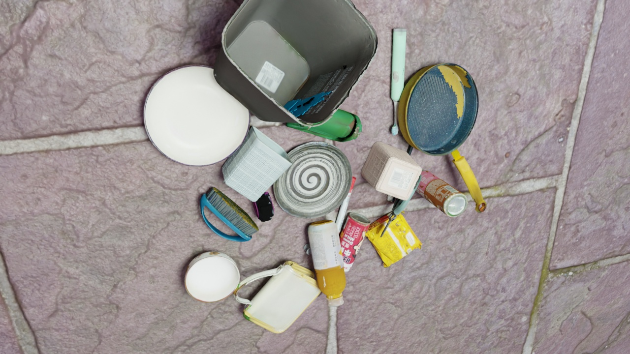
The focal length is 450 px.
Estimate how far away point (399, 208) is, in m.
0.99
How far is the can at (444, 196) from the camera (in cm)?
101.2
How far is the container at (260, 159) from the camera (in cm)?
89.2
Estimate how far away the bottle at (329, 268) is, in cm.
100.9
